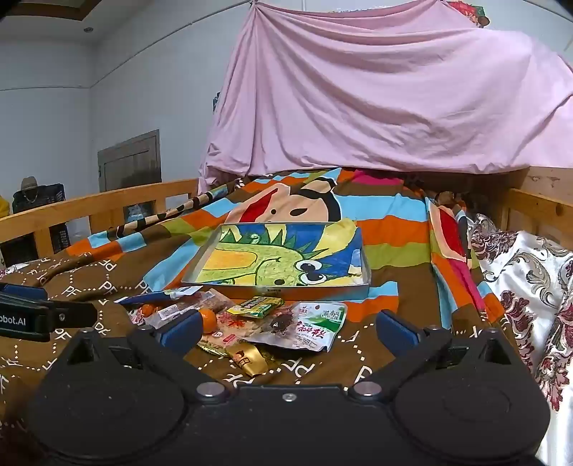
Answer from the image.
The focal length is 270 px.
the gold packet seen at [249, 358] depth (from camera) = 281 millimeters.
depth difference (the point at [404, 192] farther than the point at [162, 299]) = 314 millimeters.
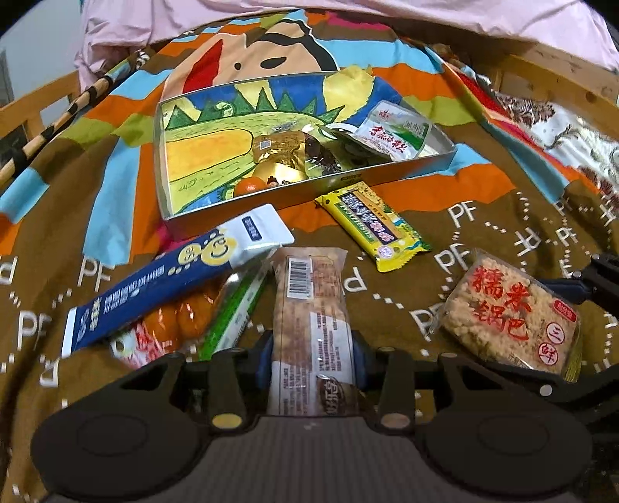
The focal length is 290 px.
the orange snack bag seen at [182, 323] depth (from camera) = 159 millimeters.
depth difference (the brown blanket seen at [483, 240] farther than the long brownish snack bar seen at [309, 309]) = 90 millimeters.
